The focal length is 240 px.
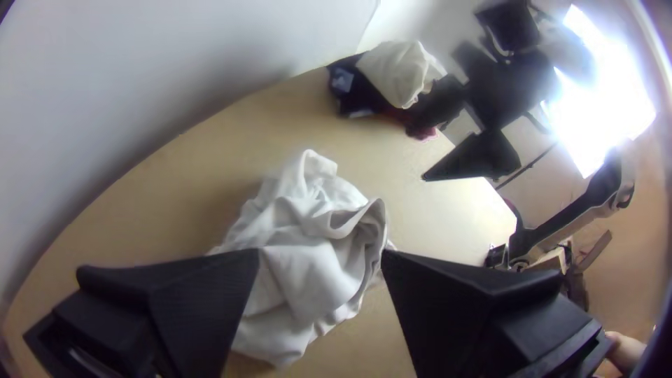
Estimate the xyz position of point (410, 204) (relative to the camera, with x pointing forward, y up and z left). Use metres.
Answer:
(0.463, -0.022, -0.185)

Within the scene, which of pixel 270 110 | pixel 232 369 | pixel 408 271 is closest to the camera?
pixel 408 271

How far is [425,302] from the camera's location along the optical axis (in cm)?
7.1

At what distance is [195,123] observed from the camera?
1.806 ft

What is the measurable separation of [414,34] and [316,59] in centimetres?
95.8

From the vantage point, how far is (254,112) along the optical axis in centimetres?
45.4

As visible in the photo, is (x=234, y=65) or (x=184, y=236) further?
(x=234, y=65)

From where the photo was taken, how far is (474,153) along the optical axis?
194 millimetres

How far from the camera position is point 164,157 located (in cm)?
35.4

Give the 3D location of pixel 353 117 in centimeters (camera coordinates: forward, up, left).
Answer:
(53.1, 17.4, -8.0)

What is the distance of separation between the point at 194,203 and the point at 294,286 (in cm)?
21.0

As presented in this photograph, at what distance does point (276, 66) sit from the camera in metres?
0.640

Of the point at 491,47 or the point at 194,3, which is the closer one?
the point at 491,47

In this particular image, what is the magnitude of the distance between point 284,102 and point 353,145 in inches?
6.82

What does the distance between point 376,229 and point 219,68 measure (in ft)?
1.621

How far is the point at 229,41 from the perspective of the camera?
17.13 inches

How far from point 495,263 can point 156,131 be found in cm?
83.3

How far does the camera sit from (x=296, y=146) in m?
0.444

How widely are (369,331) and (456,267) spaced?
32.1 centimetres

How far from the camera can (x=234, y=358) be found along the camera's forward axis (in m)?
0.254

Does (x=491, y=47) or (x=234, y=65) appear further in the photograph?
(x=234, y=65)

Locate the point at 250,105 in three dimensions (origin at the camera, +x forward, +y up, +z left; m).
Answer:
(0.460, 0.182, 0.141)

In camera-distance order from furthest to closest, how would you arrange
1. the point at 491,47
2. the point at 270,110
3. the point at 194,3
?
the point at 270,110, the point at 194,3, the point at 491,47
